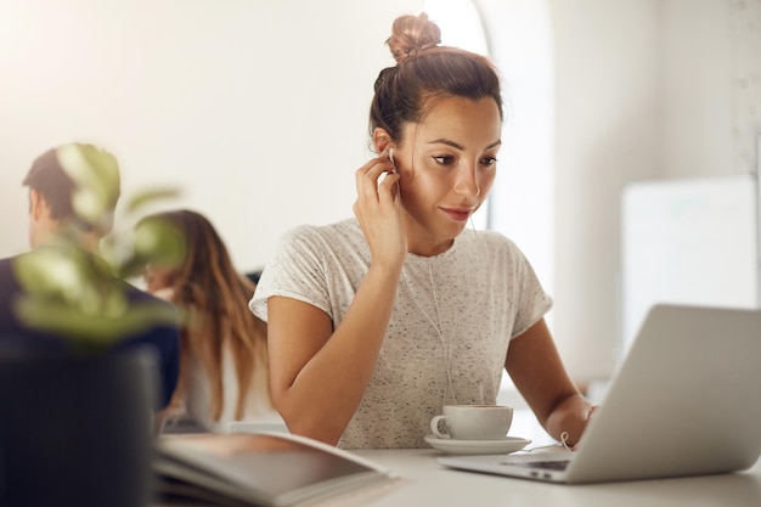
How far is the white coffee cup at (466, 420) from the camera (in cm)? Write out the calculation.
Edges: (430, 423), (511, 423)
True span ~ 11.0 cm
Span in the image = 511 - 430 = 81 px
Focal length ~ 980 px
Distance = focal length * true span / span in the image = 980 * 11.0 / 81 = 133.1 cm
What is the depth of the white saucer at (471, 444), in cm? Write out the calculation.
Edges: (425, 442), (531, 442)
True span ~ 13.6 cm
Span in the image = 531 - 425 = 106 px
Distance = focal length * true span / span in the image = 980 * 13.6 / 106 = 125.7 cm
